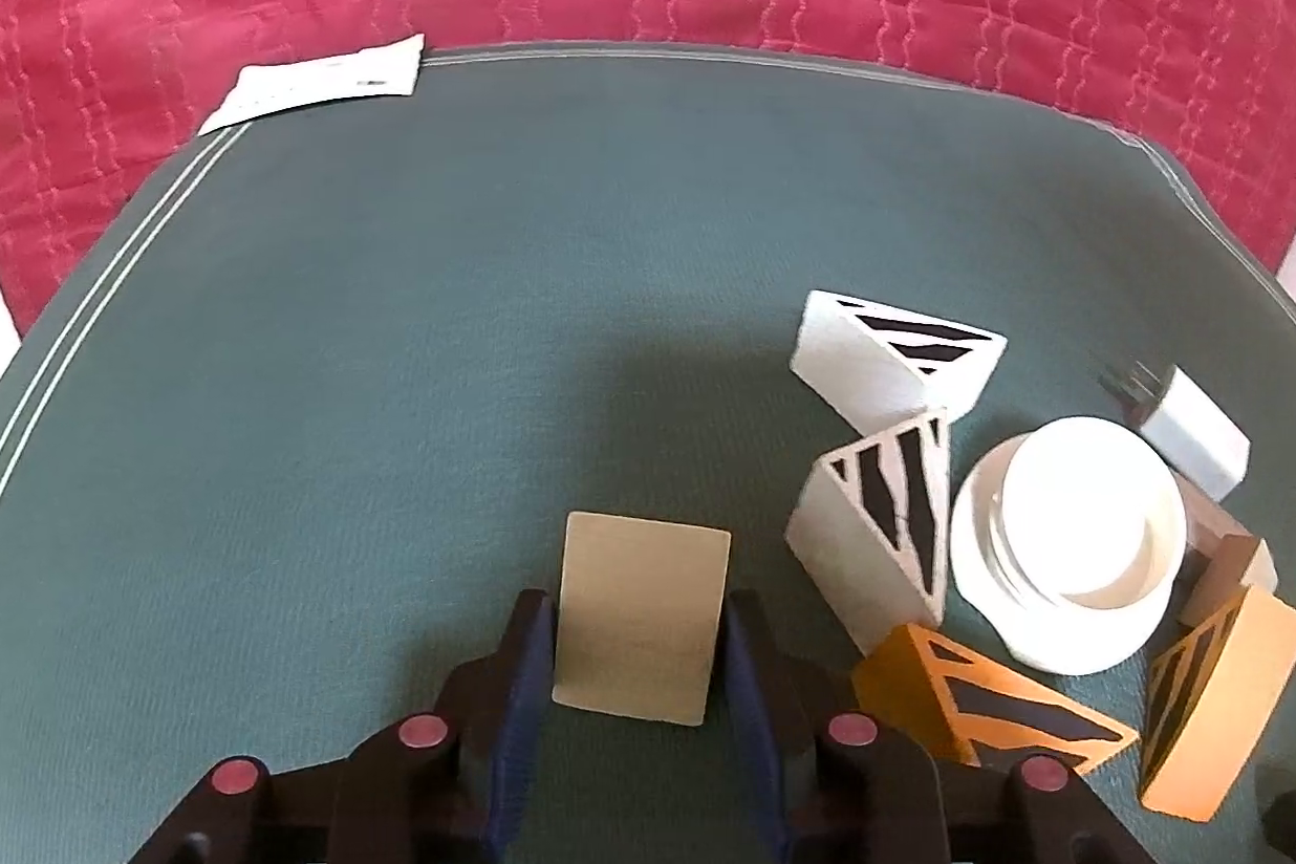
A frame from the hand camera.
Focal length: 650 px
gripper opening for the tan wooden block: 3 centimeters
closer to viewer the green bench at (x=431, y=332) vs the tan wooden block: the tan wooden block
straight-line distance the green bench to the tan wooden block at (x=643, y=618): 12 centimeters
